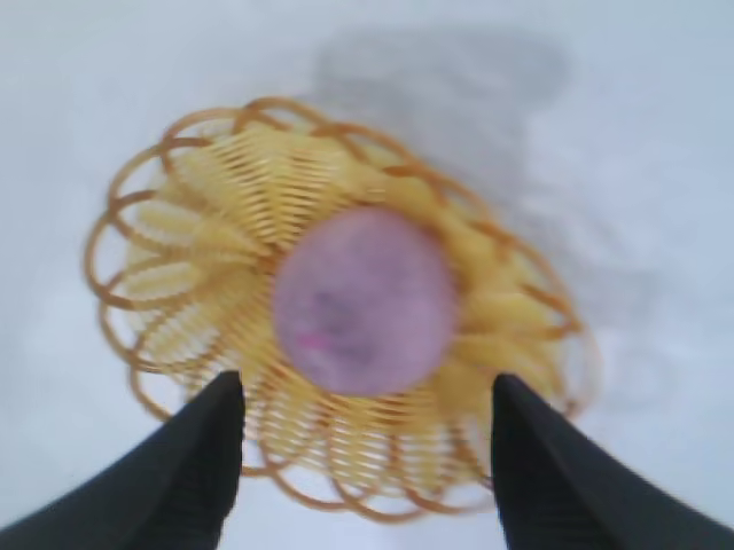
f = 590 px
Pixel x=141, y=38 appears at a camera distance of 23.7 cm.
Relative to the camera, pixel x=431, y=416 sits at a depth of 22.7 cm.
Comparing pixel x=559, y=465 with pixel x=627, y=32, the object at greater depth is pixel x=627, y=32.
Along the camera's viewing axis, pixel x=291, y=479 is 26.5 cm out.
